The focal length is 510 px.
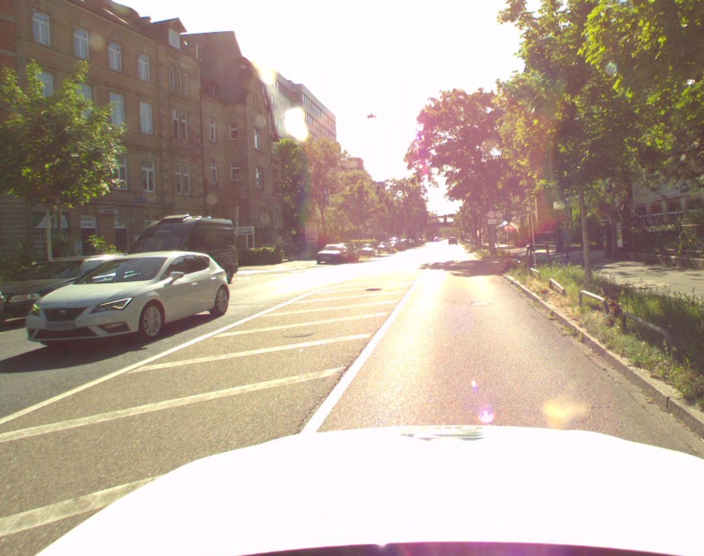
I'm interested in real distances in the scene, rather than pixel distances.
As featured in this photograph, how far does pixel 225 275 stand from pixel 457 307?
5177 mm

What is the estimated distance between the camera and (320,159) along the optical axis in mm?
65043

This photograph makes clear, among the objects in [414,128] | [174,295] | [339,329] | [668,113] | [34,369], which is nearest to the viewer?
[668,113]

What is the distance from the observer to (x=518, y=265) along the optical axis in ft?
56.9

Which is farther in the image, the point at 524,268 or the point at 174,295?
the point at 524,268

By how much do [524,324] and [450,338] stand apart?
5.18 feet

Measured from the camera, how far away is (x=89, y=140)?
18093 millimetres

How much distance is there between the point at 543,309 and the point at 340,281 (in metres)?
8.98

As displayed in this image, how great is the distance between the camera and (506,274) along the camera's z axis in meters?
17.2

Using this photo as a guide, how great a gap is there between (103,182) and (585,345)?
16.3 meters

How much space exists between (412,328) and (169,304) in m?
4.41

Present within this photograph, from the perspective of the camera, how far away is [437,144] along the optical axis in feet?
113

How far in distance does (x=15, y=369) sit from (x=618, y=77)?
784cm

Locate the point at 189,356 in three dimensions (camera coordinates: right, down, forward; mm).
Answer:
(-2033, 980, 7243)

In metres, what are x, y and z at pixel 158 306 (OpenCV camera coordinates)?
(-3.15, 0.44, 9.37)

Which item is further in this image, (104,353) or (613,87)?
(104,353)

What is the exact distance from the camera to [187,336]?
8572 millimetres

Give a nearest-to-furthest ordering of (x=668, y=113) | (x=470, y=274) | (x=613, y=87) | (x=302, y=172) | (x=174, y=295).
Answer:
(x=613, y=87)
(x=668, y=113)
(x=174, y=295)
(x=470, y=274)
(x=302, y=172)

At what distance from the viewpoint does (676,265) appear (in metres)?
14.1

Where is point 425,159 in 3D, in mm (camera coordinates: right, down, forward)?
(5370, -8324, 35332)

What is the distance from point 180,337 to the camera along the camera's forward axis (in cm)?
876

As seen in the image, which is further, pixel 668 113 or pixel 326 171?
pixel 326 171

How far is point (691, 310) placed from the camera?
21.3 feet
